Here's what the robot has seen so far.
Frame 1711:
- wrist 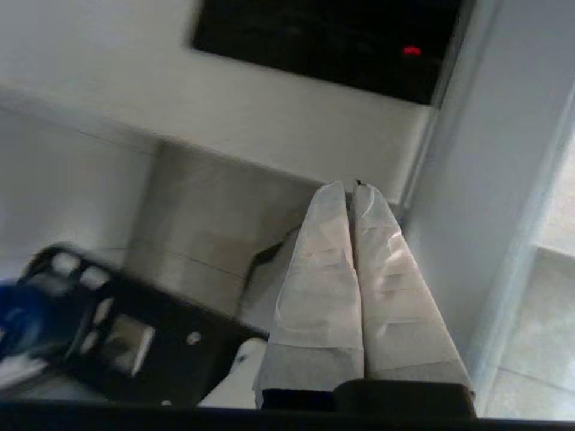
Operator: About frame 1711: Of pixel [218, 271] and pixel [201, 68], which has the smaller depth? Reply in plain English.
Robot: The closer one is pixel [201, 68].
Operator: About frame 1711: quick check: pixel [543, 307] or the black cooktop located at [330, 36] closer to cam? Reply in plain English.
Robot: Pretty sure it's the black cooktop located at [330, 36].
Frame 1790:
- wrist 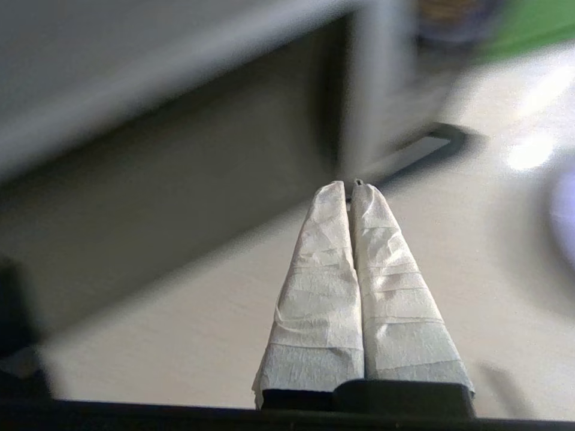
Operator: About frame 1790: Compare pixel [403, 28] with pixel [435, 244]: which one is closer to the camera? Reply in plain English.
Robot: Pixel [403, 28].
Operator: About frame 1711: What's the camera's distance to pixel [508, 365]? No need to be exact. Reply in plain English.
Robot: Pixel [508, 365] sits about 42in away.
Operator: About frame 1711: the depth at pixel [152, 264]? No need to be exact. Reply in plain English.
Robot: Roughly 51in.
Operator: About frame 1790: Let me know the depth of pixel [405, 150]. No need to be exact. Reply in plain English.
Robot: Maybe 15in.
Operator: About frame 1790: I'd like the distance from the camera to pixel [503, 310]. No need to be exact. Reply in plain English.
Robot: Roughly 15in.
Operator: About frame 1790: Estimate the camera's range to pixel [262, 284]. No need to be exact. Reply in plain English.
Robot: Pixel [262, 284] sits about 16in away.
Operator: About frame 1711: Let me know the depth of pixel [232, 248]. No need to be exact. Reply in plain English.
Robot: The depth is 49in.
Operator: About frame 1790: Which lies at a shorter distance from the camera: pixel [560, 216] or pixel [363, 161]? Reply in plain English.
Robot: Pixel [363, 161] is nearer the lens.
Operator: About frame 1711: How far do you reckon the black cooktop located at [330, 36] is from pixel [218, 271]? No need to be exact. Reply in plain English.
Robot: 38in
